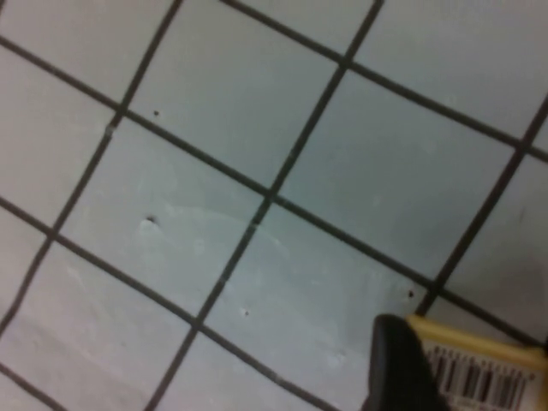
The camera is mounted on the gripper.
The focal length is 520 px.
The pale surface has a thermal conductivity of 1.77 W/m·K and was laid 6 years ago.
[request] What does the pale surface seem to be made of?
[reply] It seems to be made of ceramic tiles.
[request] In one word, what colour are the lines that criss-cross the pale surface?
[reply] Black
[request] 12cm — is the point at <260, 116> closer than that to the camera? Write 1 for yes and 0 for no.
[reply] 0
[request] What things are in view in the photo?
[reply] A pale tiled surface, a yellow-edged object with dark and light stripes, and a black part that looks like a gripper finger are in view.
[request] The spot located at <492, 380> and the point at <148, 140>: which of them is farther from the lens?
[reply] The point at <148, 140>
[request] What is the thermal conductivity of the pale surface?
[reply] 1.77 W/m·K
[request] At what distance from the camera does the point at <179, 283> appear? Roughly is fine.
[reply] Approx. 15cm
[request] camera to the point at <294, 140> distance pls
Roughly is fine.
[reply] Approx. 15cm
